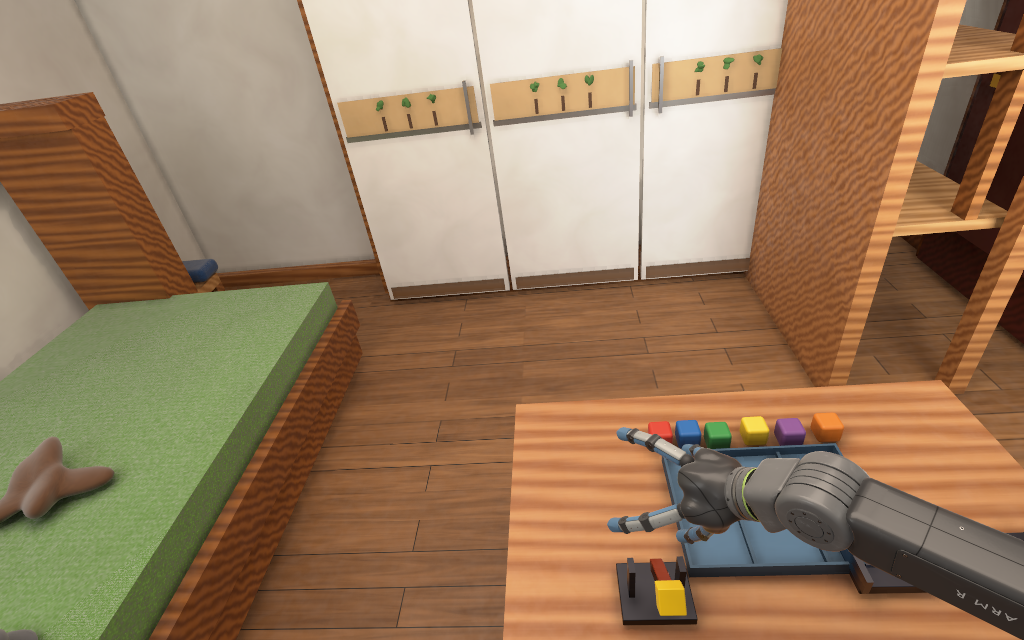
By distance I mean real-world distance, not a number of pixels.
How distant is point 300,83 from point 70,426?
214.9 cm

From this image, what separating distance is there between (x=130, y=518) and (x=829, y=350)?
252.6 centimetres

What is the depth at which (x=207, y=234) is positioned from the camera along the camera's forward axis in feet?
12.065

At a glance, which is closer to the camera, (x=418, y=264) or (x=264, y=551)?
(x=264, y=551)

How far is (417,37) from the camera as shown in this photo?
8.050 feet

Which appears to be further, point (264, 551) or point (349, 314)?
point (349, 314)

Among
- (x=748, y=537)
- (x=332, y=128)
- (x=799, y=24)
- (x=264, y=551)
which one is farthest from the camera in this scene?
(x=332, y=128)

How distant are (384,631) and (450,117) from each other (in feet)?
7.280

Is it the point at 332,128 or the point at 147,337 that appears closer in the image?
the point at 147,337

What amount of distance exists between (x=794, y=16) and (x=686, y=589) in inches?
94.40

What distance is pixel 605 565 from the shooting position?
3.172 feet

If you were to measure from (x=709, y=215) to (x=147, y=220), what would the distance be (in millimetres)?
2850

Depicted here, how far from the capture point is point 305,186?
11.297 ft

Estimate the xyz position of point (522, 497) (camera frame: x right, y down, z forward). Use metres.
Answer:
(0.022, 0.372, 1.110)

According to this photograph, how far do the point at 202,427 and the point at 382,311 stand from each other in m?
1.559

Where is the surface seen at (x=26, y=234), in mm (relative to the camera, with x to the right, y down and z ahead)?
(-2329, -410, 2537)

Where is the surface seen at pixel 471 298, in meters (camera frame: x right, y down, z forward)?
(-0.252, -0.134, 3.288)

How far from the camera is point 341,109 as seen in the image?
2638 mm

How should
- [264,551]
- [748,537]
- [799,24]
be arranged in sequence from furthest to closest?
1. [799,24]
2. [264,551]
3. [748,537]

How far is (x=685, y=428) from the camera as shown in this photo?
1.147 metres

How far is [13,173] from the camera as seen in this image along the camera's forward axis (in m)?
2.296

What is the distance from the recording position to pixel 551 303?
3.131m

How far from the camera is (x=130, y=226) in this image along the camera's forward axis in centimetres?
243.5
